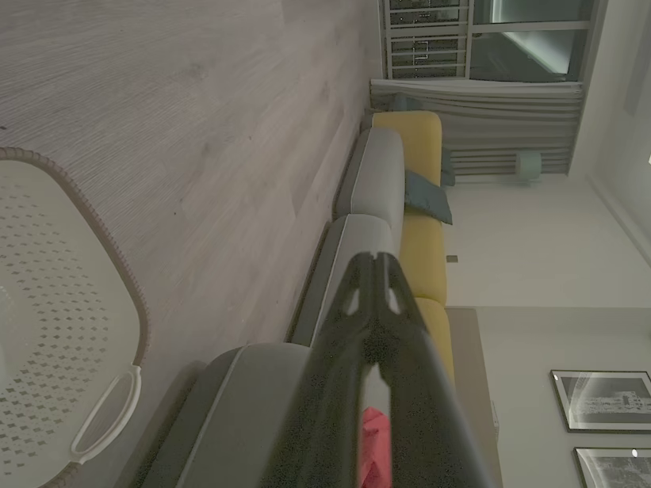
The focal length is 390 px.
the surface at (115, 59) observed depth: 0.67 m
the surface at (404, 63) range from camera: 4.13 m
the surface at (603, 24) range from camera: 3.32 m
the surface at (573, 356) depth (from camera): 2.69 m
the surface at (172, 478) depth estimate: 0.68 m
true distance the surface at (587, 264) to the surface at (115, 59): 3.53 m
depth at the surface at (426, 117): 3.20 m
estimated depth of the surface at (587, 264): 3.03 m
